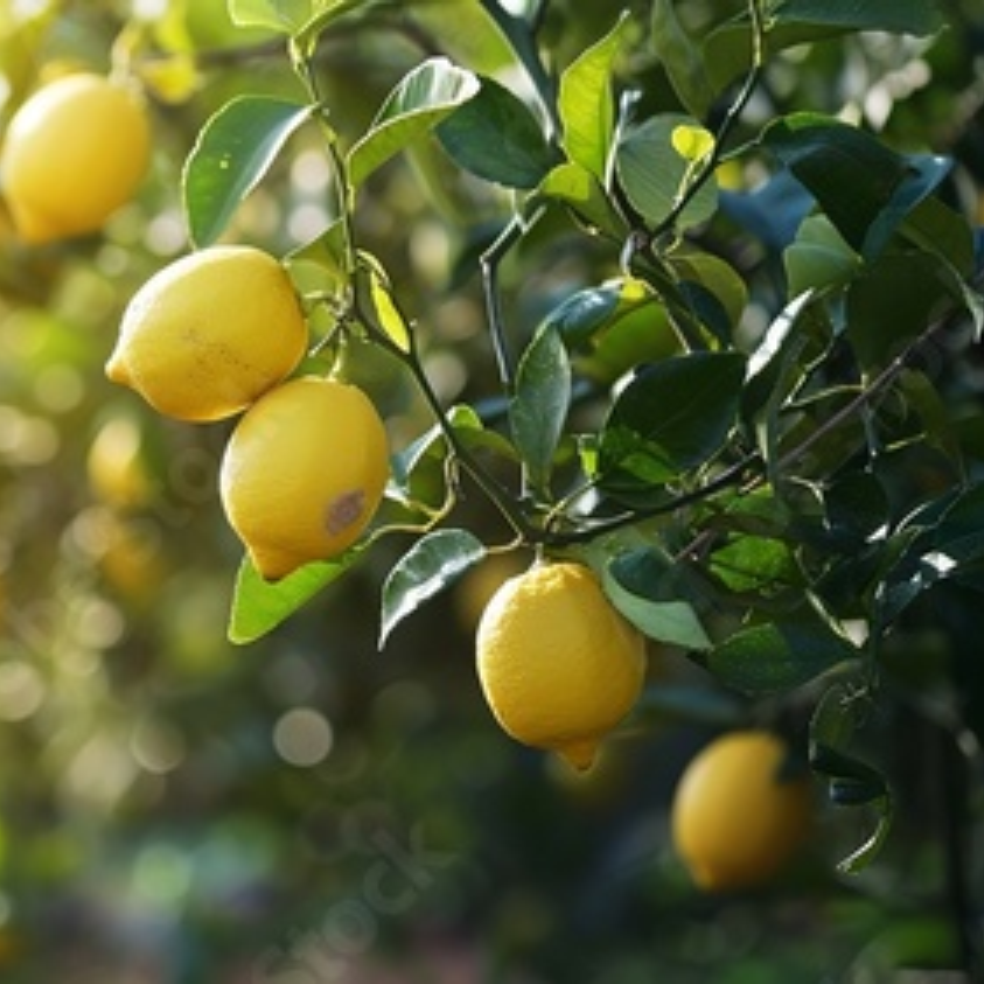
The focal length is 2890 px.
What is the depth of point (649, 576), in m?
1.13
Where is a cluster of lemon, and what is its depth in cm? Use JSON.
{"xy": [285, 425], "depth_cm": 112.9}
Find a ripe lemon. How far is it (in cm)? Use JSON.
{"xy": [558, 660], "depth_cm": 113.8}
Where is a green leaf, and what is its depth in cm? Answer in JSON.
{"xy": [852, 176], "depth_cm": 115.6}
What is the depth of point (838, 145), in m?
1.15
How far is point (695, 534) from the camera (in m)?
1.17
